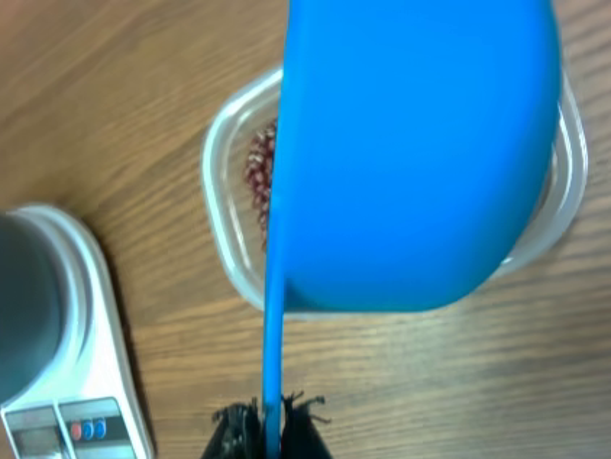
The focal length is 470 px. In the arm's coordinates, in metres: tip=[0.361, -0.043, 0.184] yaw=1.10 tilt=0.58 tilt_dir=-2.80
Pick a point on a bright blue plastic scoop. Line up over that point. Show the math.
Bright blue plastic scoop: at (414, 145)
Spot straight below the gripper: (423, 308)
Error right in the picture ≈ 0.026 m
Error up in the picture ≈ 0.054 m
Picture right, in the arm's axes = (cos(yaw), sin(yaw)) = (cos(1.10), sin(1.10)) = (0.454, 0.891)
Picture up, in the arm's axes = (-sin(yaw), cos(yaw)) = (-0.891, 0.454)
Move = error right × picture right + error up × picture up = 0.026 × (0.454, 0.891) + 0.054 × (-0.891, 0.454) = (-0.036, 0.048) m
New position = tip + move = (0.361, -0.043) + (-0.036, 0.048) = (0.325, 0.005) m
Length of the move = √((-0.036)² + 0.048²) = 0.060 m
Already lined up (within 0.02 m)? 0.060 ≥ 0.02, so no
